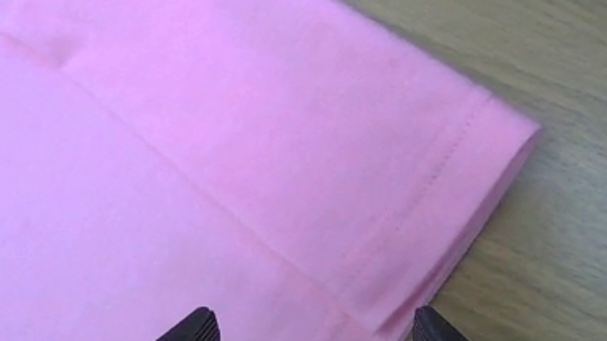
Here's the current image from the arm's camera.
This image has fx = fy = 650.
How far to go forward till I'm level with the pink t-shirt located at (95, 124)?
98 millimetres
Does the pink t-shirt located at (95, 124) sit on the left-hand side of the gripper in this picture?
yes
